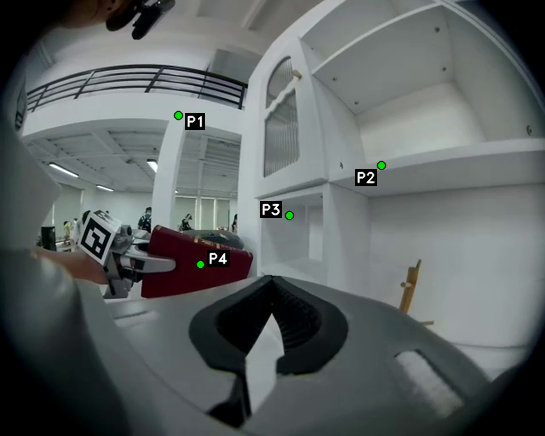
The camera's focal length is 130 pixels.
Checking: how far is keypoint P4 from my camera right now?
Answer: 212 mm
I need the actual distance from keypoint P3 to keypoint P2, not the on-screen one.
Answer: 384 mm
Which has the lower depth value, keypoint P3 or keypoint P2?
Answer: Keypoint P2
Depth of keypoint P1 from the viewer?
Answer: 1128 mm
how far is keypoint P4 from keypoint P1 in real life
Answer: 1895 mm
